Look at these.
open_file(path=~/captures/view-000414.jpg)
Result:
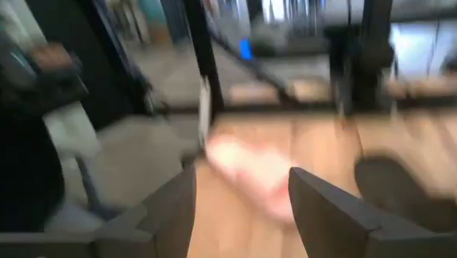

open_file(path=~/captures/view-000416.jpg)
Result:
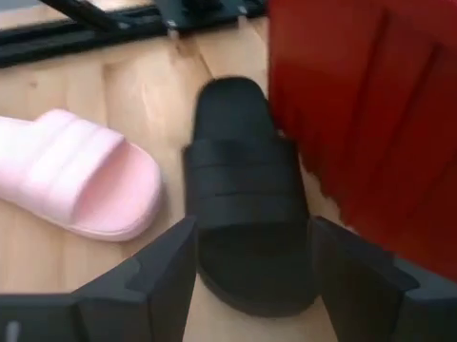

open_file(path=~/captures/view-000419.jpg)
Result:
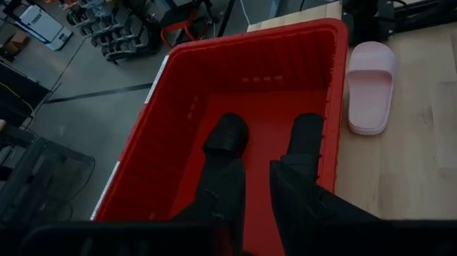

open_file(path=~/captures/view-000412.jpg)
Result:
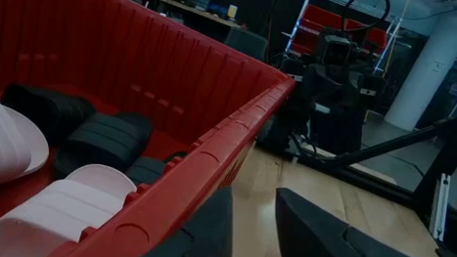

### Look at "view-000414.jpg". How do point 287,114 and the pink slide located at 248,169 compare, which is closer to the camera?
the pink slide located at 248,169

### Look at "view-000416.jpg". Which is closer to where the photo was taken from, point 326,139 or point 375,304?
Point 375,304 sits closer.

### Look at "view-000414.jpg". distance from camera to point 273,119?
0.650 m or so.

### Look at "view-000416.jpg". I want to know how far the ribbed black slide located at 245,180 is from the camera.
I'd estimate 0.241 m.

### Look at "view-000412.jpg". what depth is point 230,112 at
0.547 m.

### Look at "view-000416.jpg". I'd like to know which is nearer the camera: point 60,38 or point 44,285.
Should be point 44,285.

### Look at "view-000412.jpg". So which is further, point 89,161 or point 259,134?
That would be point 259,134.

